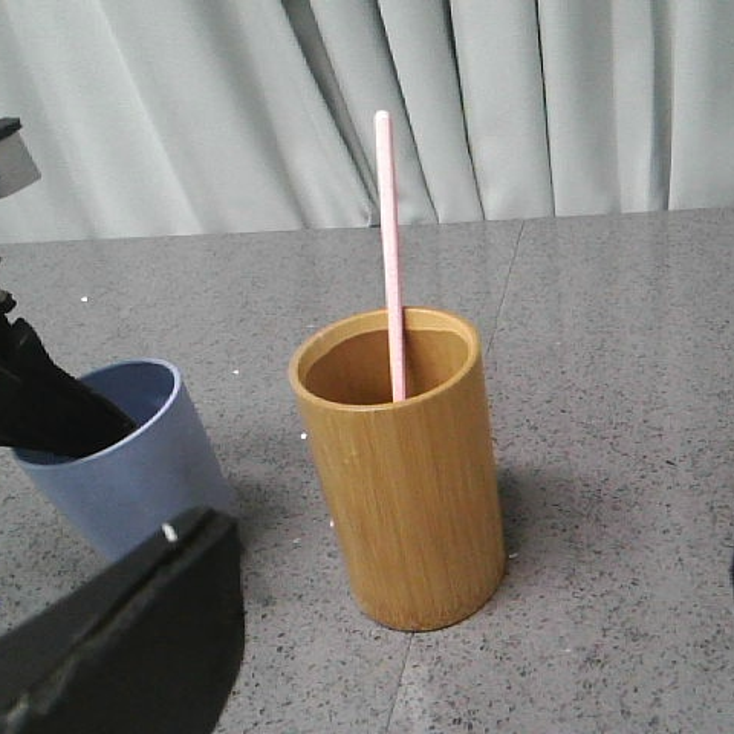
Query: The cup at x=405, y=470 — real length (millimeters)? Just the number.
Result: 151
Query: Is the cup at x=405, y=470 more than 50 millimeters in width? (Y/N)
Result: Y
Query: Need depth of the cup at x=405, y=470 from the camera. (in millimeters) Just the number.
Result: 303
